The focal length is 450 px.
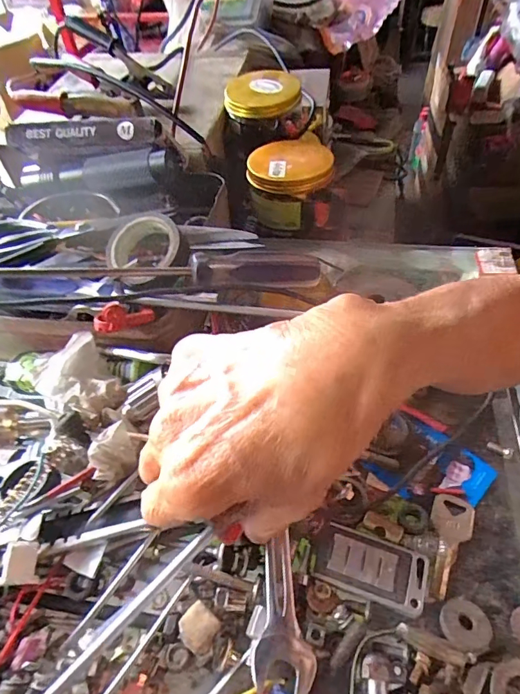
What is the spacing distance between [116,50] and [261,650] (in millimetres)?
573

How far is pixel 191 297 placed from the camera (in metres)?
0.300

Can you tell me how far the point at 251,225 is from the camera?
0.455 meters

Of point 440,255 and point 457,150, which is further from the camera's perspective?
point 457,150

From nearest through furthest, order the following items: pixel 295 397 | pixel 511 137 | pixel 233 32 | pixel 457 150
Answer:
pixel 295 397 < pixel 233 32 < pixel 511 137 < pixel 457 150

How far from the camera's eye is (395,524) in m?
0.254

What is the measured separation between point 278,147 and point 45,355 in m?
0.293

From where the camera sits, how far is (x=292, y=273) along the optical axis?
0.317m

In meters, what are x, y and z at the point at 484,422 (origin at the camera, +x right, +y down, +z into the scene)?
(0.150, 0.050, 0.297)

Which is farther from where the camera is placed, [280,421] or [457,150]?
[457,150]

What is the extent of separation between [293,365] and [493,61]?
8.540ft

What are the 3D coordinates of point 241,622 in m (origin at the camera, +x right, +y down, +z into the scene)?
(-0.010, 0.144, 0.233)

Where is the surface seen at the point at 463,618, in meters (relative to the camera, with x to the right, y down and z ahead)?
(0.101, 0.136, 0.223)

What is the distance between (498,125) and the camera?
180.9cm

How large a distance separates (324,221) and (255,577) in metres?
0.336

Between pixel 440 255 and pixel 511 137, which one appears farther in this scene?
pixel 511 137

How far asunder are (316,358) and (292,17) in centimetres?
92.3

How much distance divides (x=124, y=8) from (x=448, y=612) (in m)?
1.296

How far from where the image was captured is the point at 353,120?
0.798 metres

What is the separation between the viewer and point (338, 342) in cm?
16.2

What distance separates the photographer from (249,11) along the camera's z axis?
74.7 cm

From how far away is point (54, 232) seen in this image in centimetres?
35.1

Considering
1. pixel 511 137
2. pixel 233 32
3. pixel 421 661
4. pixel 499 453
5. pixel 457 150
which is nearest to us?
pixel 421 661
